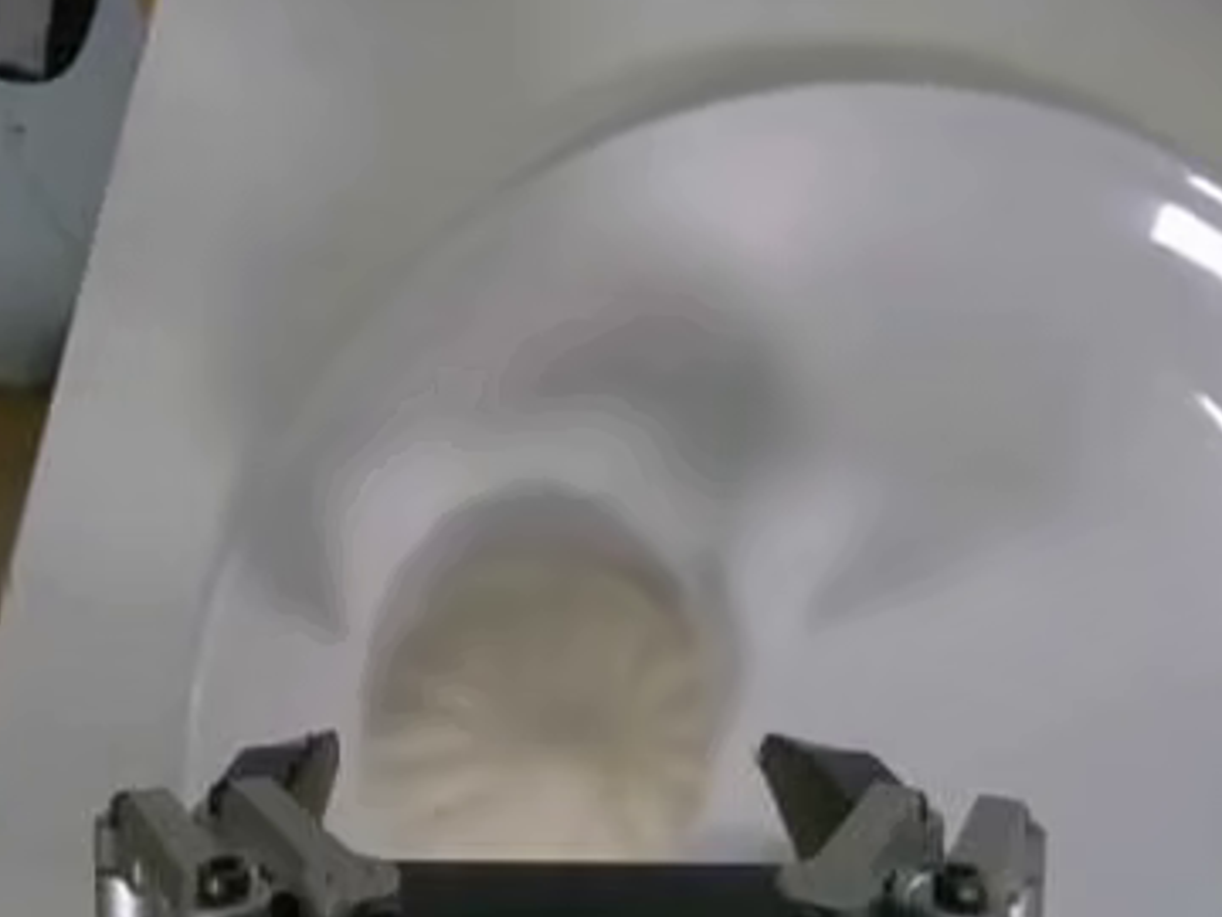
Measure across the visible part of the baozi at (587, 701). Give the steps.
Real size ≈ 7.5 cm
Edges: (371, 695), (714, 706)
Size in pixels = sqrt((714 - 371)^2 + (706 - 695)^2) = 343 px
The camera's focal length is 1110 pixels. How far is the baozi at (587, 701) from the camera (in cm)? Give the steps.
Distance = focal length * real size / size in pixels = 1110 * 7.5 / 343 = 24.3 cm
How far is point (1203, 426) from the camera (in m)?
0.269
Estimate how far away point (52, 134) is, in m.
0.794
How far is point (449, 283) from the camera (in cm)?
25.7
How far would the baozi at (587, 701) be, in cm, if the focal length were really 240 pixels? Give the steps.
Distance = focal length * real size / size in pixels = 240 * 7.5 / 343 = 5.2 cm
